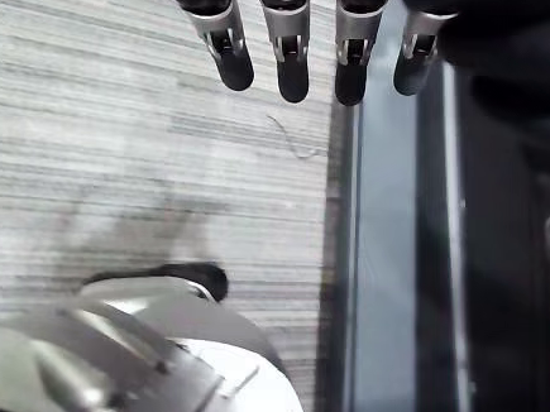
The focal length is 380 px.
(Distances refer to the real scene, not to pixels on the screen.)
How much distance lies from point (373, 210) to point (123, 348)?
0.411 m

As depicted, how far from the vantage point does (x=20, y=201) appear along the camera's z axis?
0.558m

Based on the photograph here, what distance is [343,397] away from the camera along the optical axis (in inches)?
19.64

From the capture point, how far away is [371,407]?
495 millimetres

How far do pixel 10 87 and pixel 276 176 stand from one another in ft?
1.215

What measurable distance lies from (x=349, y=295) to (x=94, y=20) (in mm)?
537

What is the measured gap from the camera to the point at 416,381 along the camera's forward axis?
1.683 feet

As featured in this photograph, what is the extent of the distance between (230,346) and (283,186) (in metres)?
0.437

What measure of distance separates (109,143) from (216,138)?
0.146 m

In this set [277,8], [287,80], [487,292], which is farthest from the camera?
[487,292]

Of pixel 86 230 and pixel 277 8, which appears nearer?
pixel 277 8

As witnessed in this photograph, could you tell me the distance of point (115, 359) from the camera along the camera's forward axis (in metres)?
0.163

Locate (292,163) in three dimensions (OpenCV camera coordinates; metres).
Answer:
(0.031, -0.071, 0.638)

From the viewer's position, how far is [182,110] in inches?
24.09

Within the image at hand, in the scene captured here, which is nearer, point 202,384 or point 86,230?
point 202,384

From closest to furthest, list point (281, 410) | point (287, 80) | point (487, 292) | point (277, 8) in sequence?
point (277, 8)
point (287, 80)
point (281, 410)
point (487, 292)

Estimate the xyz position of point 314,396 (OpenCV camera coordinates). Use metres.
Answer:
(0.062, 0.287, 0.596)

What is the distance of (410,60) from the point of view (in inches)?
5.23

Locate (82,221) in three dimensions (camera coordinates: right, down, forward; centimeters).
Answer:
(-25.3, 2.0, 57.1)

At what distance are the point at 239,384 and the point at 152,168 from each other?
1.484ft

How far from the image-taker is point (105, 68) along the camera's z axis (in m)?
0.596

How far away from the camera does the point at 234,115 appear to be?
62.7 cm

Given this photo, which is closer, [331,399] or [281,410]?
[281,410]
